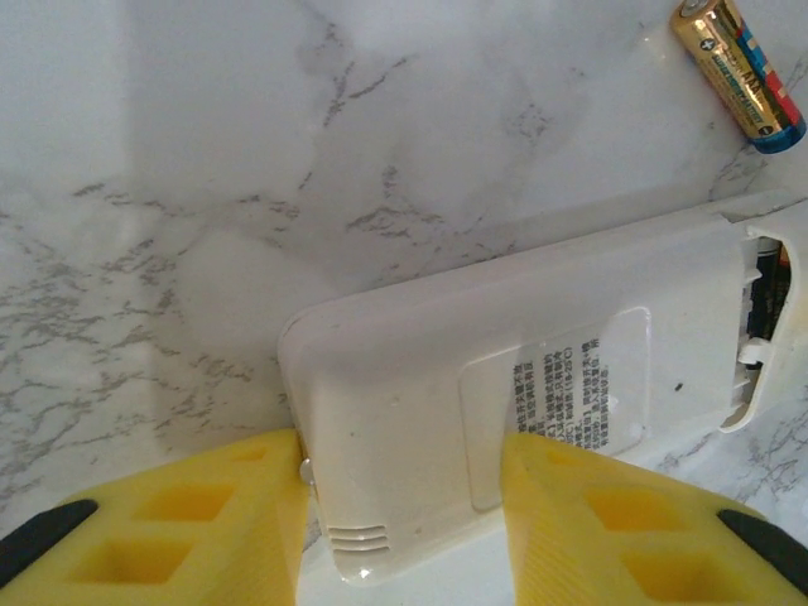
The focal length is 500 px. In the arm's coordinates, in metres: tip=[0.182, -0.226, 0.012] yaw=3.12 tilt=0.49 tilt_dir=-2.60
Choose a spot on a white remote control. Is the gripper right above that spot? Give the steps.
White remote control: pixel (431, 379)
Spot straight below the gripper: (407, 454)
Error right in the image ≈ -0.001 m
Error up in the image ≈ 0.020 m
Image right, in the arm's axes = (cos(yaw), sin(yaw)) = (cos(3.12), sin(3.12)) = (-1.000, 0.022)
Image up, in the arm's axes = (-sin(yaw), cos(yaw)) = (-0.022, -1.000)
Move = error right * image right + error up * image up = -0.001 * (-1.000, 0.022) + 0.020 * (-0.022, -1.000) = (0.001, -0.020) m
Target = tip + move = (0.182, -0.226) + (0.001, -0.020) = (0.183, -0.246) m
Length of the move = sqrt(0.001^2 + (-0.020)^2) = 0.02002 m
Lined up (within 0.02 m)? 0.02002 >= 0.02, so no
